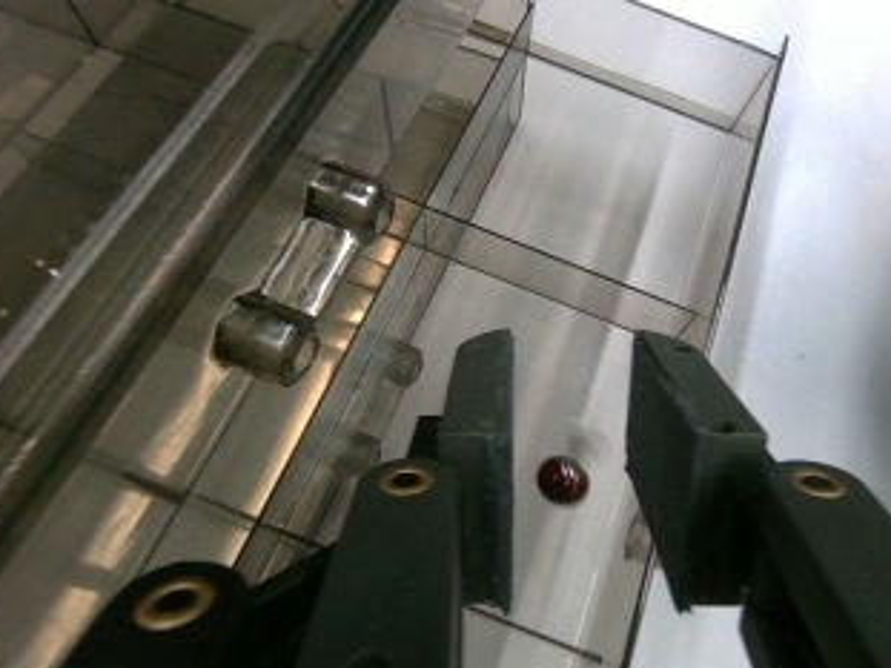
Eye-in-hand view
**Quick check: width of the small red bead in centimetres? Tell me briefly.**
About 1.2 cm, judging by the image.

**What's the depth to the small red bead in centimetres? Tell me briefly.**
Close to 14.6 cm.

